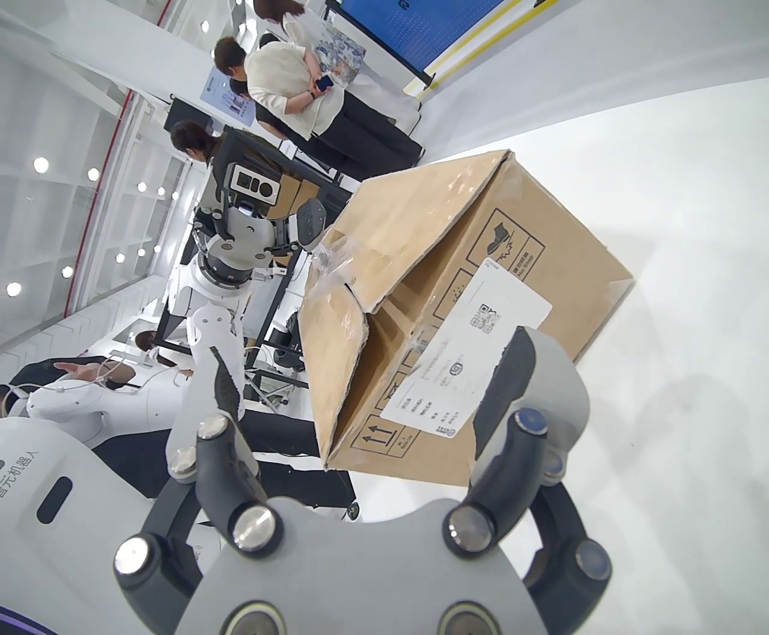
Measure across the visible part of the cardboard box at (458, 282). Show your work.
Physical size ≈ 23.6 cm
Endpoints: (319, 443), (542, 187)
Size in the image = sqrt((542 - 319)^2 + (443 - 187)^2) = 340 px
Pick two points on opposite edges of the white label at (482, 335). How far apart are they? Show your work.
Physical size ≈ 13.2 cm
Endpoints: (419, 429), (520, 281)
Size in the image = sqrt((520 - 419)^2 + (429 - 281)^2) = 179 px
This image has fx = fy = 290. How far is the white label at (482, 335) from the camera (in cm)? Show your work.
Depth = focal length * physical size / size in the image = 290 * 13.2 / 179 = 21.4 cm
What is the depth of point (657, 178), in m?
0.231
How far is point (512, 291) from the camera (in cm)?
19.6
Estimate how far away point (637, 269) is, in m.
0.226
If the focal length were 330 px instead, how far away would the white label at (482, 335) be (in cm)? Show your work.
Depth = focal length * physical size / size in the image = 330 * 13.2 / 179 = 24.3 cm
